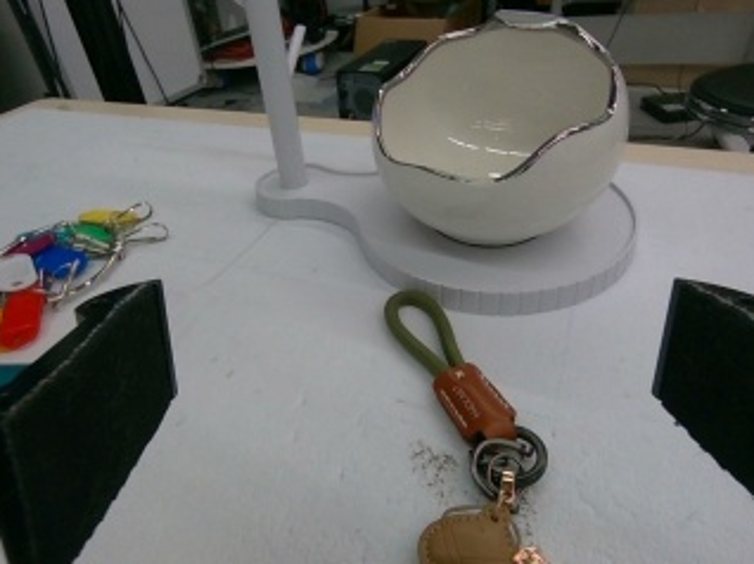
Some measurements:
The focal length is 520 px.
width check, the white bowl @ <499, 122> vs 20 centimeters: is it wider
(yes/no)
no
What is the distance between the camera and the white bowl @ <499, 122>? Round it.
Approximately 32 centimeters.
